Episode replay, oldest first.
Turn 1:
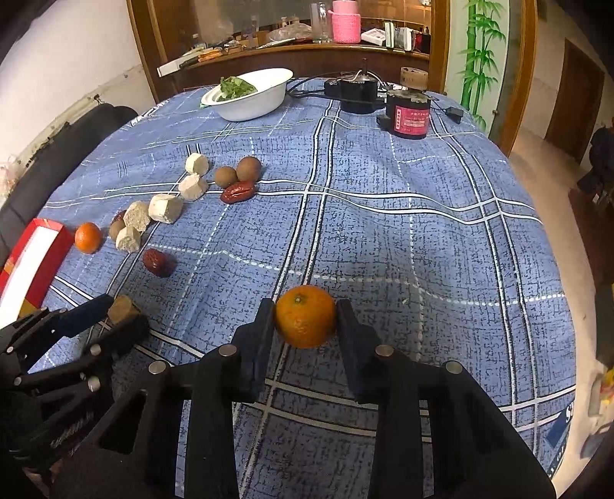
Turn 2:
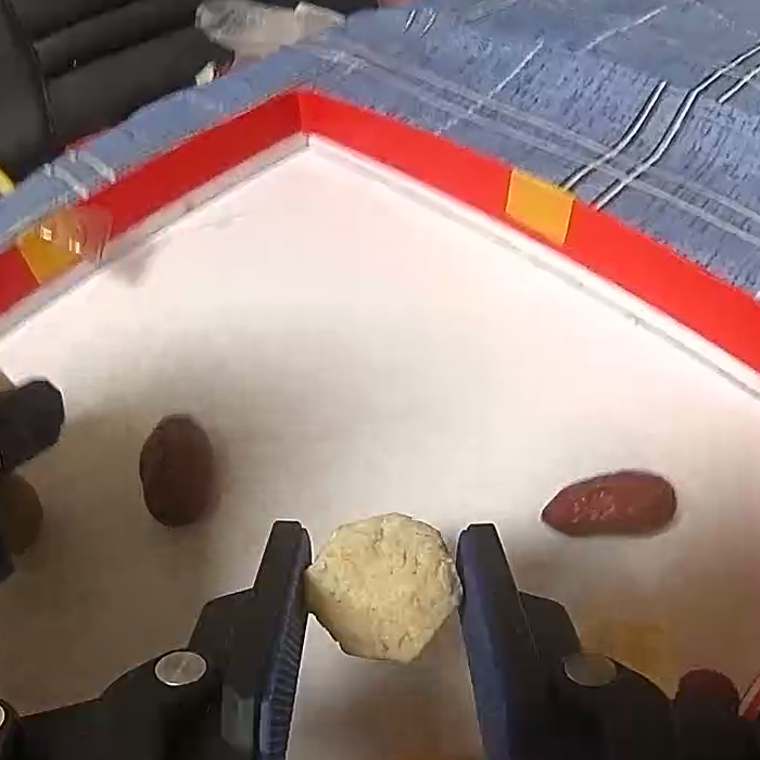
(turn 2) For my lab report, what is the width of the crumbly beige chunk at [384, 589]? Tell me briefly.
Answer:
About 1.0 inches.
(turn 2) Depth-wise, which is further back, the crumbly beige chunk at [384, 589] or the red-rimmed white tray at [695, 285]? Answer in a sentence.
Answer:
My answer is the red-rimmed white tray.
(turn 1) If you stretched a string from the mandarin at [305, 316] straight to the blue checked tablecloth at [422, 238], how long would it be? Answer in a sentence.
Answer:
It comes to 4.0 inches.
